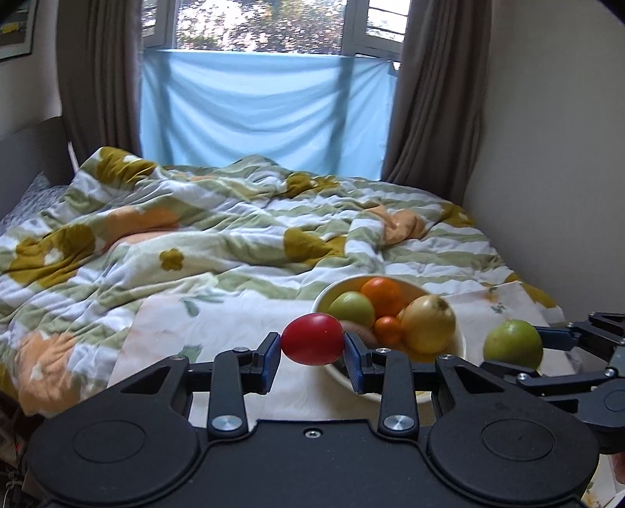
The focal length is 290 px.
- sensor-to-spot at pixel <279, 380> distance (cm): 29.7
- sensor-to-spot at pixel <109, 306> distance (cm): 56.3
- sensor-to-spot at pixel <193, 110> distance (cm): 122.1
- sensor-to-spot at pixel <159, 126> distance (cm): 123.8
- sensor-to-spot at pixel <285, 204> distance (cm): 103.3
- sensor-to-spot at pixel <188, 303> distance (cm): 36.8
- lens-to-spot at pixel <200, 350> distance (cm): 31.3
